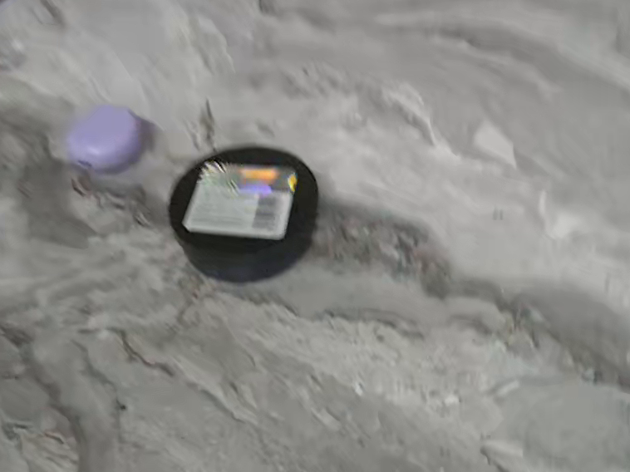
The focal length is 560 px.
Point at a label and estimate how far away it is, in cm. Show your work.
Location: (239, 202)
Edges: (193, 195), (292, 205)
Apparent span = √((292 - 193)² + (205 - 195)²) = 100 px
Physical span ≈ 5.5 cm
Distance = focal length · physical span / apparent span = 560 · 5.5 / 100 = 30.8 cm
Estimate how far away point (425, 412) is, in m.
0.242
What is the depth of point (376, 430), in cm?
23.9
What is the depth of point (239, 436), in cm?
24.3
